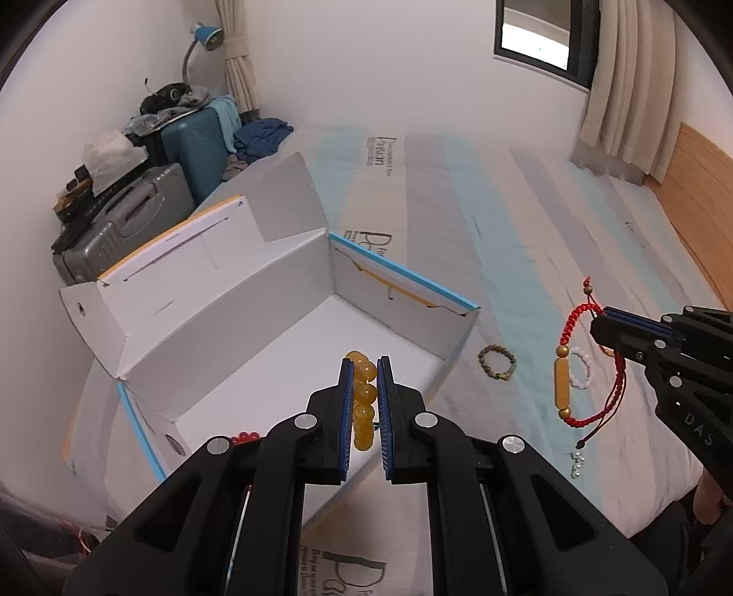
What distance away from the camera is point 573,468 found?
25.1cm

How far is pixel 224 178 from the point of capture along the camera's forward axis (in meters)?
0.85

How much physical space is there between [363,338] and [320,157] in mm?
725

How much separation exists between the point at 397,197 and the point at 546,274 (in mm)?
419

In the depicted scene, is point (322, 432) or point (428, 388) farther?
point (428, 388)

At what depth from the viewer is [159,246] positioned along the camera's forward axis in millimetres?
401

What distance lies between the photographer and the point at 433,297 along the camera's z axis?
318 mm

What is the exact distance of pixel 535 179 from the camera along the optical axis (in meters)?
0.82

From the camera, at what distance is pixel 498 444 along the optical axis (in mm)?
66

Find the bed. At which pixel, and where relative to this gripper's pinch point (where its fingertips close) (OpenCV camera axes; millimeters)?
(504, 220), offset (366, -246, 520)

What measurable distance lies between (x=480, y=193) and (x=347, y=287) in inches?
22.25

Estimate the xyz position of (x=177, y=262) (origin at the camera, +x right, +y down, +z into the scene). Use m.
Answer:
(-0.342, -0.071, 0.432)

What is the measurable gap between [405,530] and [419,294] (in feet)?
0.90

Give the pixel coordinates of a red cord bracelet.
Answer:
(591, 361)

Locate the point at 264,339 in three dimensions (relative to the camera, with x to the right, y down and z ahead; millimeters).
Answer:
(-141, 53, 381)

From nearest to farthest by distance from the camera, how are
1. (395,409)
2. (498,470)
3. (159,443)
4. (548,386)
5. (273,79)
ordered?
(498,470) < (395,409) < (159,443) < (548,386) < (273,79)

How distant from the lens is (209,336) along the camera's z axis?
0.30m

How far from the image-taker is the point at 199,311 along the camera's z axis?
276 millimetres

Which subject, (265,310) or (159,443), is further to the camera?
(265,310)
